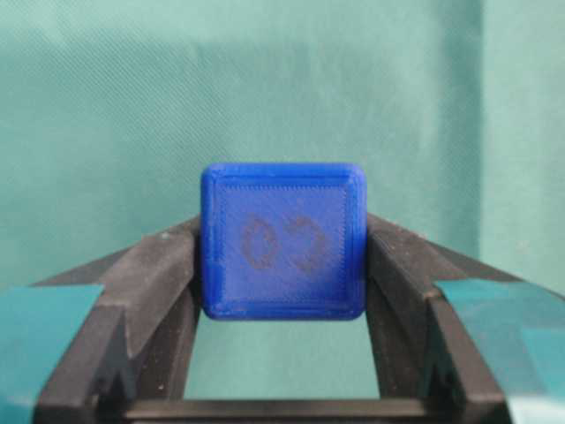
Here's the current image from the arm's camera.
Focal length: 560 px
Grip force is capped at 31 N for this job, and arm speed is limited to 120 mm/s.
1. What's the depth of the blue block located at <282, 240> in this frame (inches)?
5.2
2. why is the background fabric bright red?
It isn't red, the background fabric is a pale teal green.
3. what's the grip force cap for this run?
The grip force is capped at 31 N.
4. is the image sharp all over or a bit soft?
It's a bit soft, with little fine detail in the background.
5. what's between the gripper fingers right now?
a blue block with faint dark marks
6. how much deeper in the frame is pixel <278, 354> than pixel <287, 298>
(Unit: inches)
3.1
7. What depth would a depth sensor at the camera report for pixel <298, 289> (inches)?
5.2
